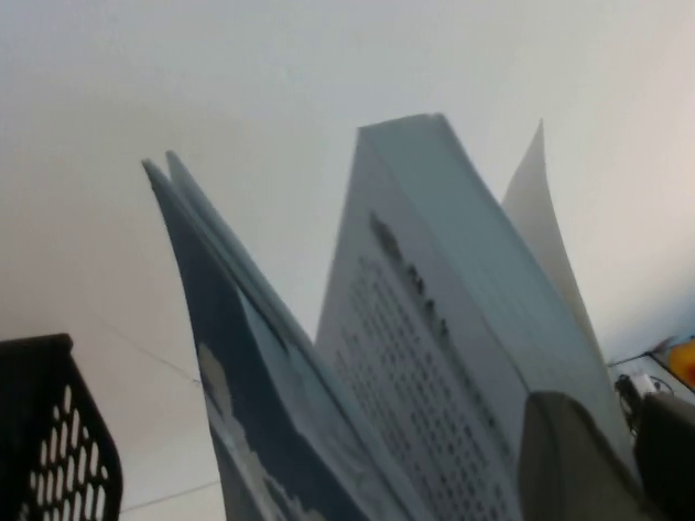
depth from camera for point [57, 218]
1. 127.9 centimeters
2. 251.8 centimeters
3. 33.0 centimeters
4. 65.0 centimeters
3

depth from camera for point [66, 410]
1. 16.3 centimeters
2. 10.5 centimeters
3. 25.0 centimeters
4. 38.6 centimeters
4

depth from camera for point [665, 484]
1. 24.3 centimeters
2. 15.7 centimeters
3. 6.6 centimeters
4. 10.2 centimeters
4

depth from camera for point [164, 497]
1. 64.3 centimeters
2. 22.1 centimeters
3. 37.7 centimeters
1

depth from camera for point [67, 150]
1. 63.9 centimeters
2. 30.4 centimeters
2

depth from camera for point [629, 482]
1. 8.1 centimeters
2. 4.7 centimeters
1

